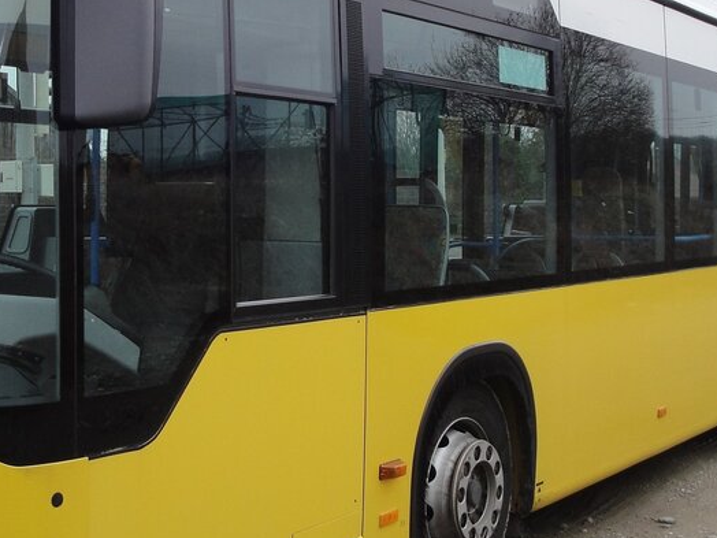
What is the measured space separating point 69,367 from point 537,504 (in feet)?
10.7

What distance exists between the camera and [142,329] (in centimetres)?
338

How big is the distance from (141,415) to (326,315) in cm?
103

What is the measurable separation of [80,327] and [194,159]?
71cm

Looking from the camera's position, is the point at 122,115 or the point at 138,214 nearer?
the point at 122,115

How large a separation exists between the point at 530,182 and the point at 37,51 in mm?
3172

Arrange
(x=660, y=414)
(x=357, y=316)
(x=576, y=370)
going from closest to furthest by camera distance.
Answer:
(x=357, y=316), (x=576, y=370), (x=660, y=414)

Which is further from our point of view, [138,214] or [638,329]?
[638,329]

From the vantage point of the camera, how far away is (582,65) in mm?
6365

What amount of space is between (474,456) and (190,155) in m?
2.26

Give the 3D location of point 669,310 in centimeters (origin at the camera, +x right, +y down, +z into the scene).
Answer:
(180, 24, 740)

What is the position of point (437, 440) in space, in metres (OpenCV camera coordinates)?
(0.31, 0.70, 5.03)

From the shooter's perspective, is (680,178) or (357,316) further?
(680,178)

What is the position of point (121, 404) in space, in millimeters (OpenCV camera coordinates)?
(-658, 378, 3292)

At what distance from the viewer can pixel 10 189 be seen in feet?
9.89

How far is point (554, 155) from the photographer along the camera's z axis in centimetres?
599

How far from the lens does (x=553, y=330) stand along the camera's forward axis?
5962 mm

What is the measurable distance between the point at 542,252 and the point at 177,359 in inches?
110

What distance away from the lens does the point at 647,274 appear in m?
7.07

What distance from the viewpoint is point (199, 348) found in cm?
359

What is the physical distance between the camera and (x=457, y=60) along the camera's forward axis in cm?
521

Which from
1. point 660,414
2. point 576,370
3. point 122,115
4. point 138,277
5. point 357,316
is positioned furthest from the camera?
point 660,414

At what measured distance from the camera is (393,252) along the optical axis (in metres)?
4.64
